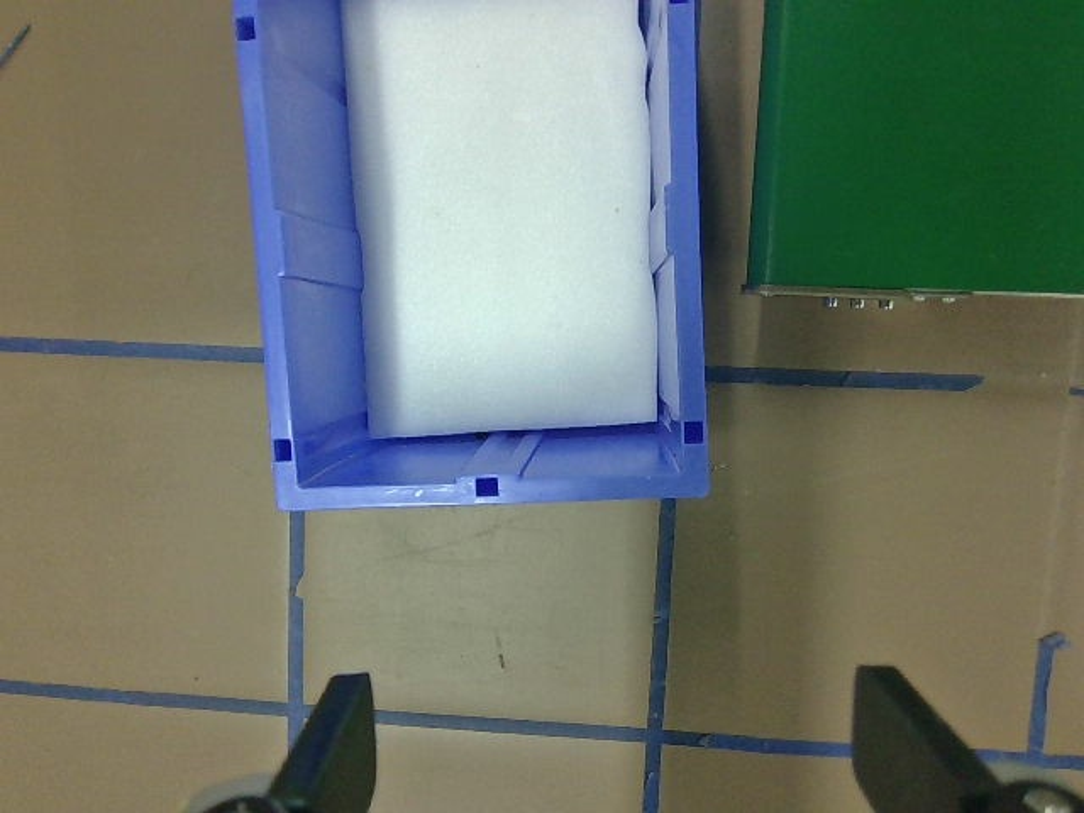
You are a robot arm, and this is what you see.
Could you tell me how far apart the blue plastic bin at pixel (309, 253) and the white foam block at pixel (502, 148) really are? 13.0 cm.
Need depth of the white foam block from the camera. 44.7 cm.
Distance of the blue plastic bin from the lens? 38.9 cm.
